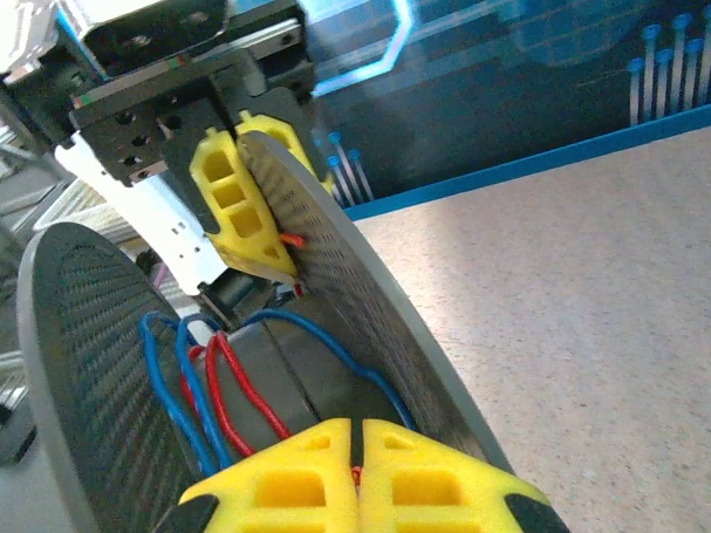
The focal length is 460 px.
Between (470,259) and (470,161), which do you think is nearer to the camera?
(470,259)

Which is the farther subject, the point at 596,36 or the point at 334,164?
the point at 334,164

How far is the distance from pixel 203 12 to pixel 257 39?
4.5 centimetres

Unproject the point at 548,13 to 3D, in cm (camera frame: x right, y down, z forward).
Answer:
(25.8, -33.8, 61.4)

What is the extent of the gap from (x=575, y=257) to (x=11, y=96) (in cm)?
60.2

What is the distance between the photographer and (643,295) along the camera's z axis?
0.477 metres

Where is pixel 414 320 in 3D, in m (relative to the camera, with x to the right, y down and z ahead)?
(0.012, 0.011, 0.093)

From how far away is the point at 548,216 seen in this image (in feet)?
2.028

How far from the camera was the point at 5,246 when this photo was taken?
123.39 inches

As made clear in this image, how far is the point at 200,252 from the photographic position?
49.5cm

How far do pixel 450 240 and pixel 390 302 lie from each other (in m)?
0.573

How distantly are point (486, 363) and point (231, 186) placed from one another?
1.269 feet

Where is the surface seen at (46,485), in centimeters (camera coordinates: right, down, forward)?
(-39.9, 28.3, 57.8)

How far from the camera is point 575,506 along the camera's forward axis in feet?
1.176

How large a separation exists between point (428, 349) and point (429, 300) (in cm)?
49.9

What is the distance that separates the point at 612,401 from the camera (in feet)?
1.343

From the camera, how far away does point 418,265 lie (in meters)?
0.639

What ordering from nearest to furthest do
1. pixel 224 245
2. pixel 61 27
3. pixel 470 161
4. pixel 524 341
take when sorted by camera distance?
pixel 224 245 → pixel 61 27 → pixel 524 341 → pixel 470 161

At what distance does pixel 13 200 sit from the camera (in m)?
3.773

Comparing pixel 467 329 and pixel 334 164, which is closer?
pixel 467 329

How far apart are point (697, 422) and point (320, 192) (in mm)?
417

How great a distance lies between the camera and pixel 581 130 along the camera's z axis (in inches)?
28.24

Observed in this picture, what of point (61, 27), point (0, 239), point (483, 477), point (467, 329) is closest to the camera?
point (483, 477)
